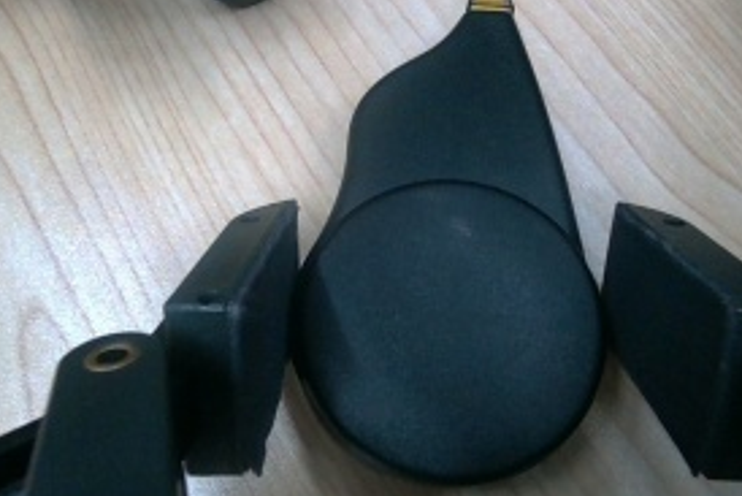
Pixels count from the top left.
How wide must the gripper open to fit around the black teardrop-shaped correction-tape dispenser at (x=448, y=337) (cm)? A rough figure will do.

4 cm

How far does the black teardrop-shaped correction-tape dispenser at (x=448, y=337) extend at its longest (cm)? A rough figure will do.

6 cm

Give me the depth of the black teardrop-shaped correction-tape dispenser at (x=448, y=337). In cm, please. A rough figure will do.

8 cm

